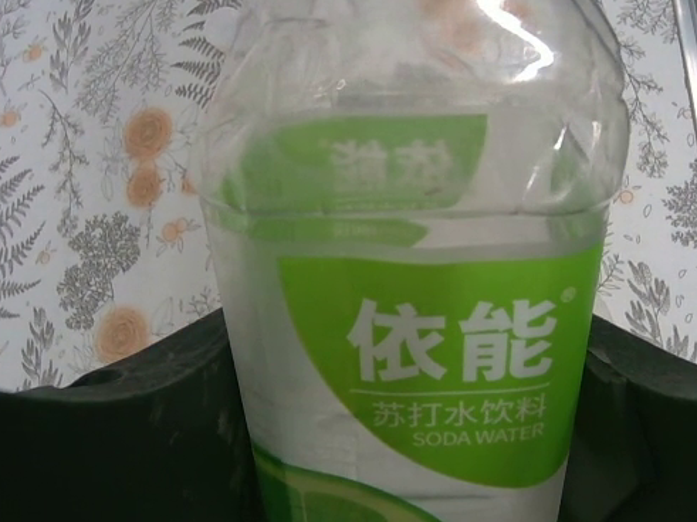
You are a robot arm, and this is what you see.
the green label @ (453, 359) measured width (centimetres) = 3.7
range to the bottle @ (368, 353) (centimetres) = 7.0
